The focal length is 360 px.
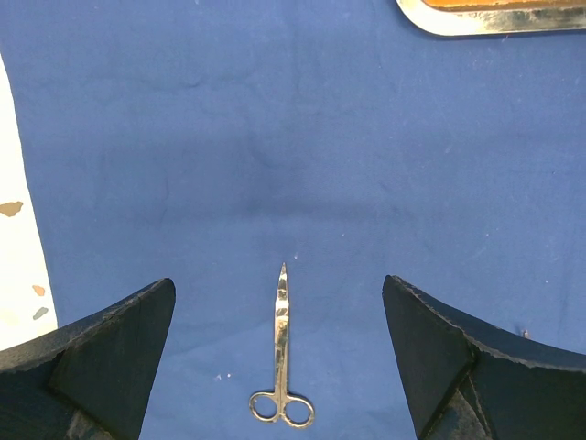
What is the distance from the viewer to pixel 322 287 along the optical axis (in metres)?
0.26

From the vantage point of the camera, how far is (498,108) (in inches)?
9.02

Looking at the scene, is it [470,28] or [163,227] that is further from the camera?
[163,227]

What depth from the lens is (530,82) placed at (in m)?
0.22

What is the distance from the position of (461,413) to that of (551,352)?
2.5 cm

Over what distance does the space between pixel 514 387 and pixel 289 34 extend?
22.0 cm

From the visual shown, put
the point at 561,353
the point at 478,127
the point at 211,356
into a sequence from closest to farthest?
the point at 561,353
the point at 478,127
the point at 211,356

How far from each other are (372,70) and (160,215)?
0.17 m

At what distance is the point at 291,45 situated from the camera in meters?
0.22

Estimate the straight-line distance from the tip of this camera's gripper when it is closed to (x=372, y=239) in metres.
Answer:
0.12

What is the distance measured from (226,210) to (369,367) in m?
0.16

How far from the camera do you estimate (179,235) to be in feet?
0.85

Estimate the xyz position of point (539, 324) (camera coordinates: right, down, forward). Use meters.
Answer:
(0.178, 0.075, 0.261)

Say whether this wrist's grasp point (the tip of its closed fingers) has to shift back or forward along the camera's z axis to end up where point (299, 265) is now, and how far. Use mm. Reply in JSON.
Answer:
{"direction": "forward", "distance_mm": 112}

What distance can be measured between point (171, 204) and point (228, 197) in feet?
0.14

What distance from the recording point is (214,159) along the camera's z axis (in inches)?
9.56

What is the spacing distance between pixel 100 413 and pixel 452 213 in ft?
0.75

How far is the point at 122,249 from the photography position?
262mm

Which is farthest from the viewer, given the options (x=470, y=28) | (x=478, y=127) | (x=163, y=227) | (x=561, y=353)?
(x=163, y=227)

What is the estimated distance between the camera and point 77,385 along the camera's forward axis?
0.08 m

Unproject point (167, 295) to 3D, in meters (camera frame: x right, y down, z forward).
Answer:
(-0.052, 0.029, 0.140)

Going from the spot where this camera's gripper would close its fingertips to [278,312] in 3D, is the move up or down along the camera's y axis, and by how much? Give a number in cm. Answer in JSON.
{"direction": "down", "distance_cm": 4.3}

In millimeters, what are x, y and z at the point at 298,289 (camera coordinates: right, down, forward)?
(0, 49, 264)

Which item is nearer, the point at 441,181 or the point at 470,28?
the point at 470,28

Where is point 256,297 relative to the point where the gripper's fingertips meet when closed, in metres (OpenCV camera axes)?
(-0.023, 0.031, 0.119)

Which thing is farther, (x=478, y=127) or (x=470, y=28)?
(x=478, y=127)

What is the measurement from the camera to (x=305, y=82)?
228mm
